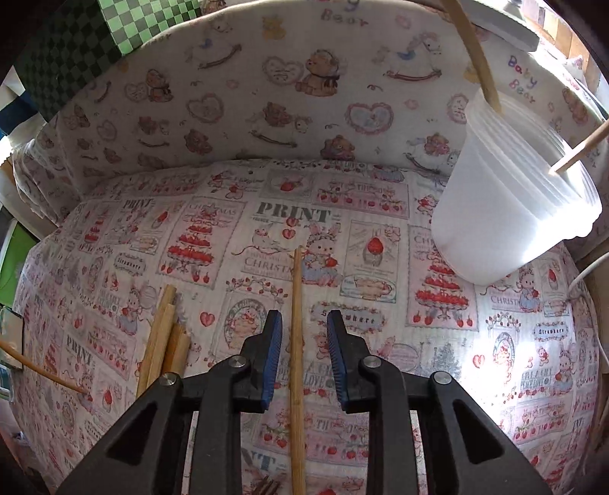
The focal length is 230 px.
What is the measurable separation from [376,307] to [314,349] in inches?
1.73

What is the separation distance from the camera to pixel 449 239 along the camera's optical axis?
5.12 inches

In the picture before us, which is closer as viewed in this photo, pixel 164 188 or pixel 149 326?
pixel 149 326

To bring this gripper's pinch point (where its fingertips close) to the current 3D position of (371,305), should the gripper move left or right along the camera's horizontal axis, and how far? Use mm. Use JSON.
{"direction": "right", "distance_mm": 39}

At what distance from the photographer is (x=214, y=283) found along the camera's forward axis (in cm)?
14.5

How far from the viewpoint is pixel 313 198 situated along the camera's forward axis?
17.1 centimetres

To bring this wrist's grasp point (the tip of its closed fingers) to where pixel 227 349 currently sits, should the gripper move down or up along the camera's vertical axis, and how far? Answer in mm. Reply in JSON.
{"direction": "down", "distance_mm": 19}

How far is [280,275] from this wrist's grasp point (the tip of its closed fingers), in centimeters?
3.4

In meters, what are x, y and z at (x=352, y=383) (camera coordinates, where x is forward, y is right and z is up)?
(0.067, 0.016, -0.041)

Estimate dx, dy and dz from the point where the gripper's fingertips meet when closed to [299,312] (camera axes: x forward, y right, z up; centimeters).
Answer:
(0.5, -0.4, 0.4)

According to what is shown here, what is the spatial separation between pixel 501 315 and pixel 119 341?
0.28 meters

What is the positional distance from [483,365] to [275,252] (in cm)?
15.9

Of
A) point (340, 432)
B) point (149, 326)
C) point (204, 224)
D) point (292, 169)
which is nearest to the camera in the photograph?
point (340, 432)

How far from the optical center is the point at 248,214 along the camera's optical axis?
0.550 ft

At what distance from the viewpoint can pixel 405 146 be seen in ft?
0.53

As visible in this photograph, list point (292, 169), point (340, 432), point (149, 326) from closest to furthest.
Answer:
point (340, 432) → point (149, 326) → point (292, 169)

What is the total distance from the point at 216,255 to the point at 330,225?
0.08 meters

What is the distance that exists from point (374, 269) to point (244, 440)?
0.13 metres

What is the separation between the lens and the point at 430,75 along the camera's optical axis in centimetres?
10.2

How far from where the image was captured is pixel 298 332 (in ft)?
0.42

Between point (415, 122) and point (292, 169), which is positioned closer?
point (415, 122)

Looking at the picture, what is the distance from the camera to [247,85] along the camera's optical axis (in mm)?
132

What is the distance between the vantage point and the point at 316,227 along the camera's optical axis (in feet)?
0.52

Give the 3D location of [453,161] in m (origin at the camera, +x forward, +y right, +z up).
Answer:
(0.160, 0.129, 0.082)

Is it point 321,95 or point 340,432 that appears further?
point 321,95

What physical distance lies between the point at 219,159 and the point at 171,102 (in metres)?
0.08

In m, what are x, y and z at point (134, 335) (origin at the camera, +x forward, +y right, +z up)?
(0.131, -0.124, -0.058)
